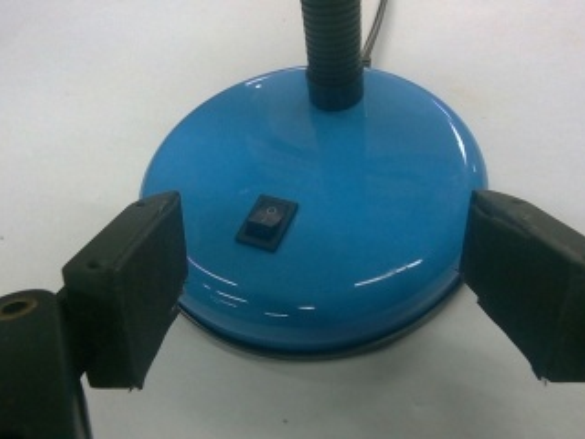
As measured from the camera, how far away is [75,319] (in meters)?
0.069

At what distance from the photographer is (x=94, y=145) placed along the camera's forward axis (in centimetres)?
21.9

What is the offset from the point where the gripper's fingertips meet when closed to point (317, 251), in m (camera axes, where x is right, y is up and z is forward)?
(-0.002, -0.004, 0.019)

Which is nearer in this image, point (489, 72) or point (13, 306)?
point (13, 306)

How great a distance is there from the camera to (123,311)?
0.227ft

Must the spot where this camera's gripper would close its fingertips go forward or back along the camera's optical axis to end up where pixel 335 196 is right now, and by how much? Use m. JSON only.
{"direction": "forward", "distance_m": 0.032}

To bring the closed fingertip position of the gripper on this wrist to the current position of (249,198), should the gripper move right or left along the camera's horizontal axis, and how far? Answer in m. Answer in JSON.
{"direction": "left", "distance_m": 0.025}

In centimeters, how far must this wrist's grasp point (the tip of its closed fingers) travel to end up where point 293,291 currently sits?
2.2

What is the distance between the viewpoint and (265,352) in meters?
0.135

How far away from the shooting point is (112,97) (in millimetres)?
245

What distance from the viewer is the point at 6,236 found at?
186mm

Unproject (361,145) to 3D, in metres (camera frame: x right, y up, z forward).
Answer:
(0.027, 0.029, 0.158)

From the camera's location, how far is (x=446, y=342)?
13.3 cm

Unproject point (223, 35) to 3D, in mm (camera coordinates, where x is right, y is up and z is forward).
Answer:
(-47, 128, 276)

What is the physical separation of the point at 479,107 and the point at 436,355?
0.132 m

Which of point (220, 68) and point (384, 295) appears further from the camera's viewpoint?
point (220, 68)

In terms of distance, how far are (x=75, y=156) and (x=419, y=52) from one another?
0.204 meters

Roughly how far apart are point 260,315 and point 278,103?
98 mm

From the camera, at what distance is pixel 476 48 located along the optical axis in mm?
231

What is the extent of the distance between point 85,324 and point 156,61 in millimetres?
238

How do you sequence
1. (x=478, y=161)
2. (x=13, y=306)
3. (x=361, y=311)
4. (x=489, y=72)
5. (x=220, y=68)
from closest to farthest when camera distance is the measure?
(x=13, y=306)
(x=361, y=311)
(x=478, y=161)
(x=489, y=72)
(x=220, y=68)

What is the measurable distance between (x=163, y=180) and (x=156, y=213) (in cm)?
7.6

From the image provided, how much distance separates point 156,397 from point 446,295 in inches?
4.19

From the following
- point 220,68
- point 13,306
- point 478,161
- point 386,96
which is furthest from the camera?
point 220,68

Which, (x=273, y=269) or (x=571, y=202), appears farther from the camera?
(x=571, y=202)

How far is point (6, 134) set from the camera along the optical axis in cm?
23.5

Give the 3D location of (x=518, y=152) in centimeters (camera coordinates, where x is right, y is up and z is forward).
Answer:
(10.3, 3.0, 17.9)
